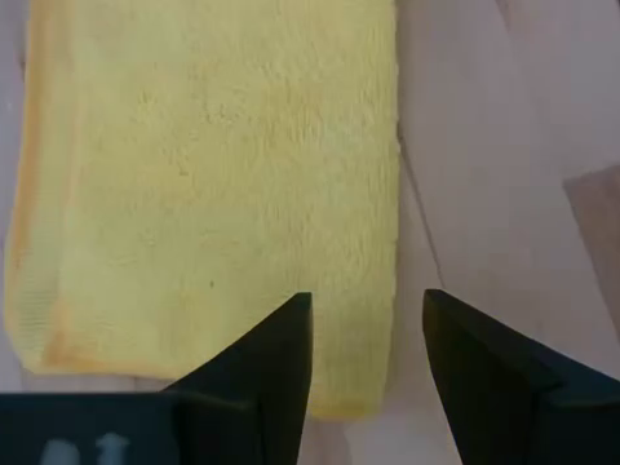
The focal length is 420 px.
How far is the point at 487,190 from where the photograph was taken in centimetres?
13.0

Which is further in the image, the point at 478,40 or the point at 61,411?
the point at 478,40

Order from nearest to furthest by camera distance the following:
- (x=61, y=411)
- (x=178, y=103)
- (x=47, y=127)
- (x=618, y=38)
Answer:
(x=61, y=411) → (x=618, y=38) → (x=178, y=103) → (x=47, y=127)

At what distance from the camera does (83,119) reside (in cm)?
17.0

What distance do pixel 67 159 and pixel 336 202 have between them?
0.112m

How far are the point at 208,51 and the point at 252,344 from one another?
12.0 cm

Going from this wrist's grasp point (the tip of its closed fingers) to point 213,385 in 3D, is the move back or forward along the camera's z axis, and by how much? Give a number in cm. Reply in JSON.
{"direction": "back", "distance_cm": 4.9}

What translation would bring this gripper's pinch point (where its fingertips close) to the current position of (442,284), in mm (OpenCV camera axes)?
(28, -4, 22)

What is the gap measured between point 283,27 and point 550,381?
13.5cm

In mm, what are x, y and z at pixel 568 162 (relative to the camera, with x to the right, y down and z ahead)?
(79, -21, 123)

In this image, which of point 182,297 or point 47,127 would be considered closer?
point 182,297

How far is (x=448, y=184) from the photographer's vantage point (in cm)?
13.3

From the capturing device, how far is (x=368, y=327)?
134 mm

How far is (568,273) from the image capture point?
0.120 metres

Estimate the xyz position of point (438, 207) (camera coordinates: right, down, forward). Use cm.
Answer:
(4.2, -0.8, 13.4)

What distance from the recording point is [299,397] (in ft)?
0.273

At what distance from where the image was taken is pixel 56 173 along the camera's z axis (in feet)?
0.563

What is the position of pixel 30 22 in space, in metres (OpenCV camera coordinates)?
(-0.122, -0.091, 0.186)

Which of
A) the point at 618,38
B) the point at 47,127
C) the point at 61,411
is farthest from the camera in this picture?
the point at 47,127

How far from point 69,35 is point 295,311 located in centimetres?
16.3

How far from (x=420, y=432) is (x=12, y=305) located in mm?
164

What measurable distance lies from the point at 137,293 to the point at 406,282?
0.319 ft

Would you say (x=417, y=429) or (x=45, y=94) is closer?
(x=417, y=429)

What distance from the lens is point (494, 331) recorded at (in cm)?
7.7

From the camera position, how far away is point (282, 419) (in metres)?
0.070

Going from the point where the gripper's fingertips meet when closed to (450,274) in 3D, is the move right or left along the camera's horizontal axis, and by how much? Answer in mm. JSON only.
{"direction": "right", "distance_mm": 30}

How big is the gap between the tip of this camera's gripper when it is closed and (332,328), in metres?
0.030
